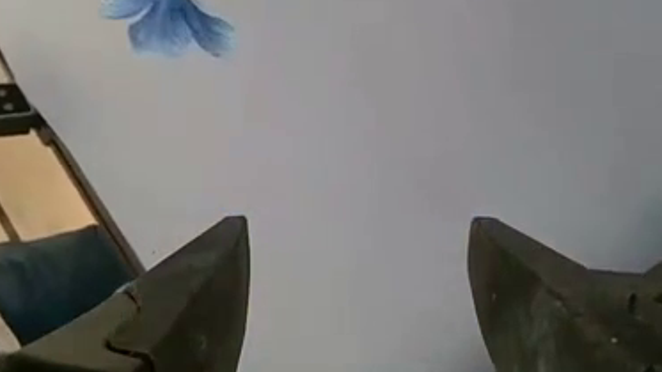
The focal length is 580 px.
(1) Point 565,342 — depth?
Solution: It's 7.6cm away.
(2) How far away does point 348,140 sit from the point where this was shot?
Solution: Roughly 34.6cm from the viewpoint.
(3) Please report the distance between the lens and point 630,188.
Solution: It's 26.6cm away.
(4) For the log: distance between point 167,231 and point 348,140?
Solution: Approximately 18.5cm.
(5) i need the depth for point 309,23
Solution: Depth: 34.8cm.
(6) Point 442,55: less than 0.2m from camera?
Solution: No
